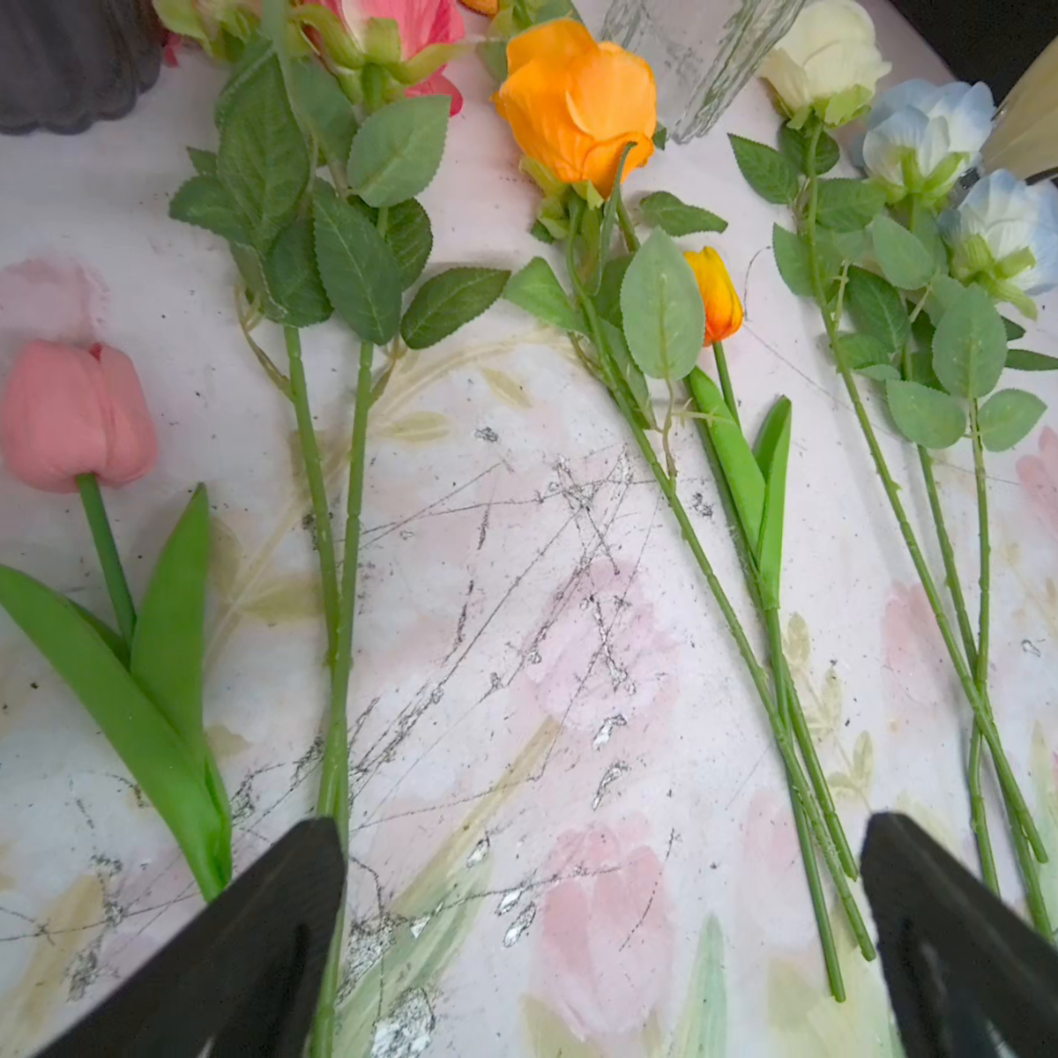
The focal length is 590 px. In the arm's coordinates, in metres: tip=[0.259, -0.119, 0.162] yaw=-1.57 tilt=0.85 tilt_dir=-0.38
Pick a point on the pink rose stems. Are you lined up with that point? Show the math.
Pink rose stems: pixel (335, 587)
Going straight down, the gripper lands at: (452, 772)
Error right in the picture ≈ -0.048 m
Error up in the picture ≈ 0.061 m
Picture right, in the arm's axes = (cos(yaw), sin(yaw)) = (cos(-1.57), sin(-1.57)) = (0.001, -1.000)
Picture up, in the arm's axes = (-sin(yaw), cos(yaw)) = (1.000, 0.001)
Move = error right × picture right + error up × picture up = -0.048 × (0.001, -1.000) + 0.061 × (1.000, 0.001) = (0.061, 0.048) m
Target = tip + move = (0.259, -0.119) + (0.061, 0.048) = (0.320, -0.071) m
Distance to move = √(0.061² + 0.048²) = 0.078 m
Lined up (within 0.02 m)? 0.078 ≥ 0.02, so no
